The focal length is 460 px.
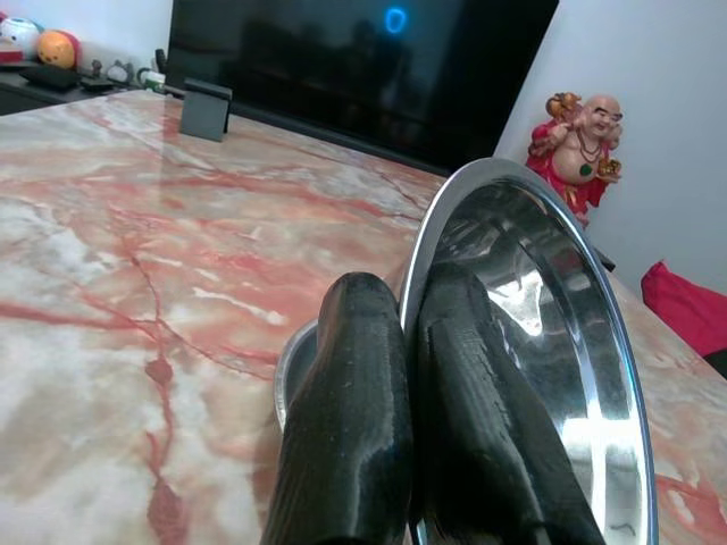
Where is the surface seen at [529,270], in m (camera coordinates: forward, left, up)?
(0.186, -0.065, 0.001)

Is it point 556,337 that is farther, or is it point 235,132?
point 235,132

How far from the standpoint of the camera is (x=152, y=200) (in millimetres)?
467

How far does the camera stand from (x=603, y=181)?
58.86 inches

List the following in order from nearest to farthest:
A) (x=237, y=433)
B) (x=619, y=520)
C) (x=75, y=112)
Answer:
1. (x=619, y=520)
2. (x=237, y=433)
3. (x=75, y=112)

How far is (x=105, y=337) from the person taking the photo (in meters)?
0.282

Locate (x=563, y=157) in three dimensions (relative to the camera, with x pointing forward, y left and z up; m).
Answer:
(1.453, -0.617, 0.365)

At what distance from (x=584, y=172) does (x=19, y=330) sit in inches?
60.08

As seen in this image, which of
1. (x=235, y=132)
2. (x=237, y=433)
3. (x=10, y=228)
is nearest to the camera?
(x=237, y=433)

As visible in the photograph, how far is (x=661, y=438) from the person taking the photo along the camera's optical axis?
14.58 inches

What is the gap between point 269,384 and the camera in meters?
0.288

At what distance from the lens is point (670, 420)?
0.399 meters

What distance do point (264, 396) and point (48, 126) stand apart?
51.3 centimetres

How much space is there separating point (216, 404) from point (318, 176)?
1.652 ft

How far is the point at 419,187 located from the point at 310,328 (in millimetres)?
585

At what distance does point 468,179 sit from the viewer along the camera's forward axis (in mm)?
120

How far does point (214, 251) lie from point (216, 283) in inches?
2.16

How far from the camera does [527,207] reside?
0.168m

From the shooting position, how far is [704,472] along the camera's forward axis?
0.349m

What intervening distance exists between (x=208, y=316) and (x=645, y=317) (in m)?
0.561

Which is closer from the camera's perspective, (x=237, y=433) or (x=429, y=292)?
(x=429, y=292)

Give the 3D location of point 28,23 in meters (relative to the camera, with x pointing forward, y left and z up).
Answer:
(1.394, 1.031, 0.757)

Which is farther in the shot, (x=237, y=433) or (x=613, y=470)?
(x=237, y=433)
